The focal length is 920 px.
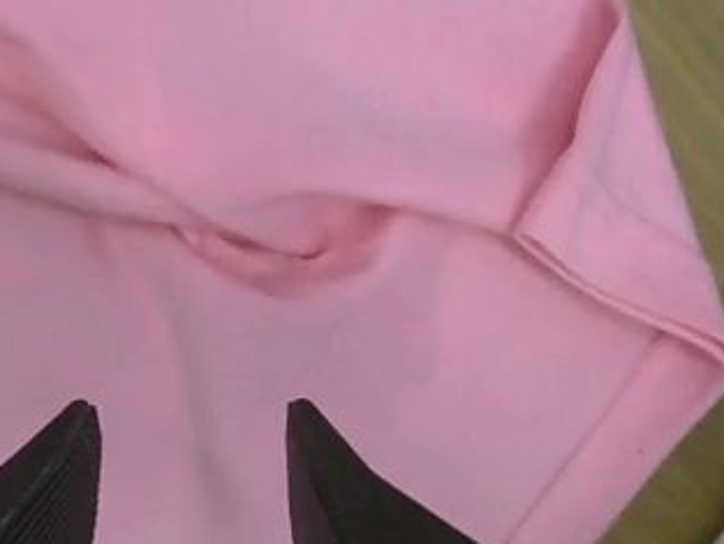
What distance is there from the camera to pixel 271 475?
239mm

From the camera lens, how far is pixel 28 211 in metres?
0.205

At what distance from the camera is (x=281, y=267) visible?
229 mm

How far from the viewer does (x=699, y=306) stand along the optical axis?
25.9 cm

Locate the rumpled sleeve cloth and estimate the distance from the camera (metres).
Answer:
(311, 89), 0.223 metres

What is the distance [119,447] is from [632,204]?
0.144 metres

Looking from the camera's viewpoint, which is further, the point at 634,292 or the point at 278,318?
the point at 634,292

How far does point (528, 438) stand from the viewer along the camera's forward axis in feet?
0.862

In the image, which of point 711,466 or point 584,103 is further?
point 711,466

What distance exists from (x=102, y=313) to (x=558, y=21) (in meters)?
0.135

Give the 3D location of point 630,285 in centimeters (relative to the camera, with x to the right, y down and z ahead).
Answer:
(6.9, 0.4, 25.3)

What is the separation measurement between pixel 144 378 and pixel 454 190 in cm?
9.1

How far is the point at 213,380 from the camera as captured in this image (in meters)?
0.228

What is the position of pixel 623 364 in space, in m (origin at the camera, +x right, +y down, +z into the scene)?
(0.072, 0.026, 0.269)

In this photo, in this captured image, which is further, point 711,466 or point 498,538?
point 711,466

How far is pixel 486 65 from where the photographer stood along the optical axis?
0.777 ft

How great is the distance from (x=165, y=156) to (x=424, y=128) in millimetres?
65

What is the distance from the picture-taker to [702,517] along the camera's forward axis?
0.289 m
